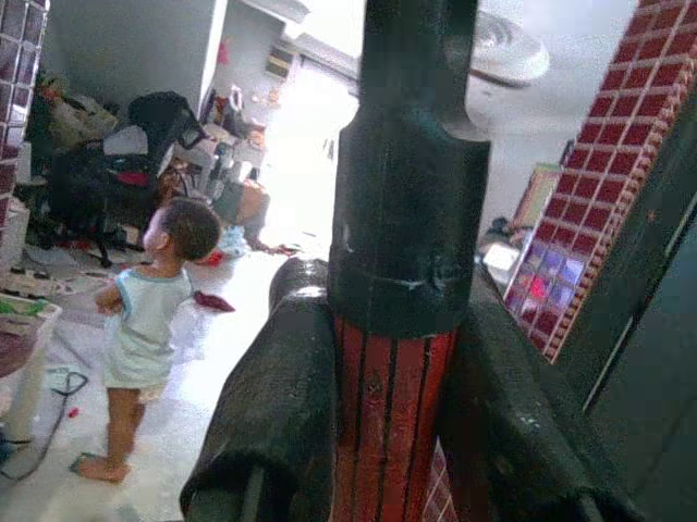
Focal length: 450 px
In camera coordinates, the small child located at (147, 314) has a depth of 1.01m.
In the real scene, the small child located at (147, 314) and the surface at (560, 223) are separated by 0.90m, point to point.
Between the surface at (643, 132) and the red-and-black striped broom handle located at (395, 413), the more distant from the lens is the surface at (643, 132).
